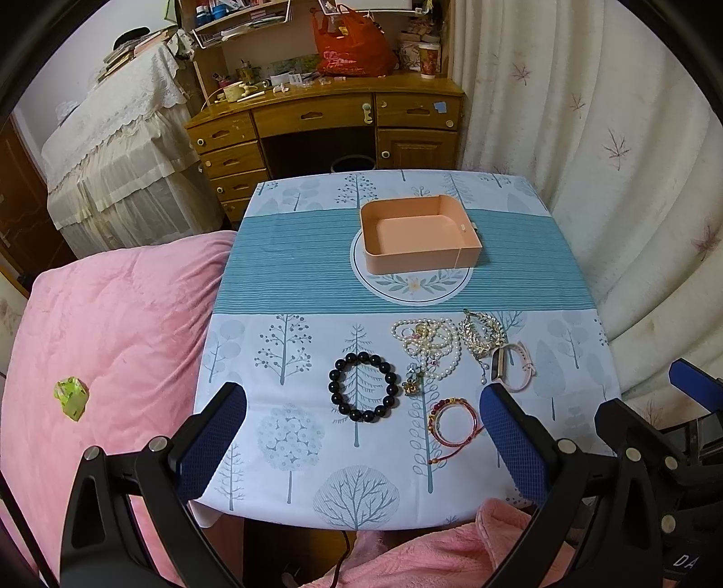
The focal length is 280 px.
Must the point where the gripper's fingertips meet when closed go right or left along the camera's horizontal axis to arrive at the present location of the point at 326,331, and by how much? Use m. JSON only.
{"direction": "left", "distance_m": 0.047}

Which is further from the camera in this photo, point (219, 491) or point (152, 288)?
point (152, 288)

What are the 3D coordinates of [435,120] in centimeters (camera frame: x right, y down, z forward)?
(29.7, -72.6, 88.2)

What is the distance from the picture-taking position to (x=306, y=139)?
1.308 meters

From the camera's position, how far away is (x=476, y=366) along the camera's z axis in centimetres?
34.0

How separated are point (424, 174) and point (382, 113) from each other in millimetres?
553

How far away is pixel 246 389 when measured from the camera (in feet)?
1.140

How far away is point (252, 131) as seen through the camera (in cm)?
93.6

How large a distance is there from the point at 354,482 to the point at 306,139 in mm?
1548

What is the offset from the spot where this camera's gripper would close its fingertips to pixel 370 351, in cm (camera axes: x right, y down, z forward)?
(1.5, 2.4, 23.4)

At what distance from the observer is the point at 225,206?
129.4 centimetres

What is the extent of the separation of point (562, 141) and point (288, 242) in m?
0.634

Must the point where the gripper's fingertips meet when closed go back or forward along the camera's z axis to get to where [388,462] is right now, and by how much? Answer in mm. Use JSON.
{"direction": "forward", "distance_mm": 160}

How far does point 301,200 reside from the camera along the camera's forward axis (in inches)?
21.15

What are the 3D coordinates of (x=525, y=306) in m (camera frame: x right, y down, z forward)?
(0.257, -0.001, 0.378)

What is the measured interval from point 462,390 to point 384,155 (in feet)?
3.392

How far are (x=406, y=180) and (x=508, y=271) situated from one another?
0.291 meters

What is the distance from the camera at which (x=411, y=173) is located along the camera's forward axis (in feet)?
1.842

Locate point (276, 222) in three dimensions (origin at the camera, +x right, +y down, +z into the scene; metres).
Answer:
(-0.162, -0.165, 0.510)

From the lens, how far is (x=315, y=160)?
142.8 centimetres

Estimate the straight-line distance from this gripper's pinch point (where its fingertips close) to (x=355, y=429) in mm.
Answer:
216

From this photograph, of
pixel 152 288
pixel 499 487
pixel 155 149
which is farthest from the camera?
pixel 155 149

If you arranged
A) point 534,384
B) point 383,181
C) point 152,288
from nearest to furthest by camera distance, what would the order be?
point 534,384 → point 383,181 → point 152,288

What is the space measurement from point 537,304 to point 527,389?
0.143 m

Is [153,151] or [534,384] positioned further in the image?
[153,151]

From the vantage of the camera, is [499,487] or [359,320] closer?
[499,487]

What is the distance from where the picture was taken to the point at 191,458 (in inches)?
2.55
